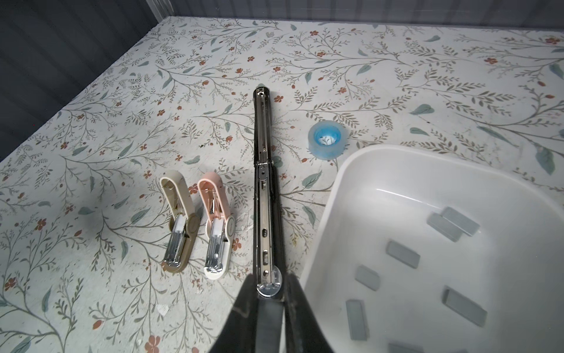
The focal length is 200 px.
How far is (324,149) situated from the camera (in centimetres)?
26.2

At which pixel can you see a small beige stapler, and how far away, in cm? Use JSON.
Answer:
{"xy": [180, 226], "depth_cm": 24.1}

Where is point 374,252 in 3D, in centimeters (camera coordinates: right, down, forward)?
(10.7, 7.9, 20.5)

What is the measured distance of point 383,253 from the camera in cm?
20.3

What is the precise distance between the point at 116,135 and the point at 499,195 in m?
0.55

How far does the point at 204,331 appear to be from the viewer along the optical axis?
20.3 cm

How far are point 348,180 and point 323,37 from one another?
0.34m

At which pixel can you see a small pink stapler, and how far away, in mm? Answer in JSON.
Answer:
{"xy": [216, 232], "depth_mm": 232}

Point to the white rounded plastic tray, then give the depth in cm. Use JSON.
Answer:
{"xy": [320, 238], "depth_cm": 16.3}

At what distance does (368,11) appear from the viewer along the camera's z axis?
17.00 inches

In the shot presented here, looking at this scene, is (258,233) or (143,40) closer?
(258,233)

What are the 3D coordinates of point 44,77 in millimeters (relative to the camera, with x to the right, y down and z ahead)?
(-540, -210, 469)

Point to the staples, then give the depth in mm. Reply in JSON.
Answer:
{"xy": [401, 254], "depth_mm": 198}

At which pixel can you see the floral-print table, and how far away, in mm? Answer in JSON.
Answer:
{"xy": [92, 122], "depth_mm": 421}

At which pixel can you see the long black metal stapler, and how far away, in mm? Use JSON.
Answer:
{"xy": [265, 198], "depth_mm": 233}

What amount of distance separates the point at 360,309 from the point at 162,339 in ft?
0.67

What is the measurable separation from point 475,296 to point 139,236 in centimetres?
37.4

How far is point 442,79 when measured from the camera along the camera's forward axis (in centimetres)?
30.3

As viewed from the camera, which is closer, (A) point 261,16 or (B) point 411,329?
(B) point 411,329

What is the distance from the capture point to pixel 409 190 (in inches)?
8.50

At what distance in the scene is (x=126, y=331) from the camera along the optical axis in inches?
8.53

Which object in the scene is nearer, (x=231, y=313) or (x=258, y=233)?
(x=231, y=313)

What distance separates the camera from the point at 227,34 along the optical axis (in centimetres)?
49.6
